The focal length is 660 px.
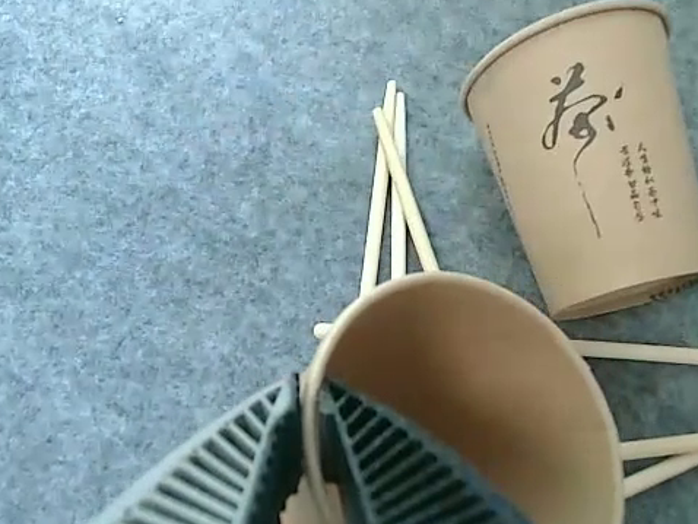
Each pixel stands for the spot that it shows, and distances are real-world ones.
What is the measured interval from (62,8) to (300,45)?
0.277 ft

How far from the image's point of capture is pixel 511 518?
89mm

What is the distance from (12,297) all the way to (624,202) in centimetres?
18.4

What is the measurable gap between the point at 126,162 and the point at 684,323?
7.51 inches

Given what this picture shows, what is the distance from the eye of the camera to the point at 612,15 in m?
0.174

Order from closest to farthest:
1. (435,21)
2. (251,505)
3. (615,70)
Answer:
(251,505) → (615,70) → (435,21)

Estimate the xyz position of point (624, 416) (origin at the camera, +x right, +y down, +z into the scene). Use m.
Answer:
(0.086, 0.048, 0.205)

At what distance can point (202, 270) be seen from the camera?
21.4cm

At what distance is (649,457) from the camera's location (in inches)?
7.91

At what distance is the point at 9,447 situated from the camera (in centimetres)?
20.1

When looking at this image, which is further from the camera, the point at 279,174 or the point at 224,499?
the point at 279,174

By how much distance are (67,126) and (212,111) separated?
4.8 cm

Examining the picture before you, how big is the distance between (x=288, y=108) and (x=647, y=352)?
0.143 meters

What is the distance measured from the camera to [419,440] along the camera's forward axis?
107 mm

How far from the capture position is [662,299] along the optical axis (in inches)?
8.51

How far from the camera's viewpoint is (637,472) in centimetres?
20.3

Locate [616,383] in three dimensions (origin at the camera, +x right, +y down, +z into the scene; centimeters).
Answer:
(8.5, 3.8, 20.8)

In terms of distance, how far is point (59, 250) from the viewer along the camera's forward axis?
216mm

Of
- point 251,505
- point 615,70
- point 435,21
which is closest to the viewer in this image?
point 251,505

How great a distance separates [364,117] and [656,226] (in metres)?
0.102

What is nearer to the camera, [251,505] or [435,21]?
[251,505]

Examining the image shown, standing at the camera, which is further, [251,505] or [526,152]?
[526,152]

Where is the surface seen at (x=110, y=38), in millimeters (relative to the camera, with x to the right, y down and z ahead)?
(-83, -77, 234)
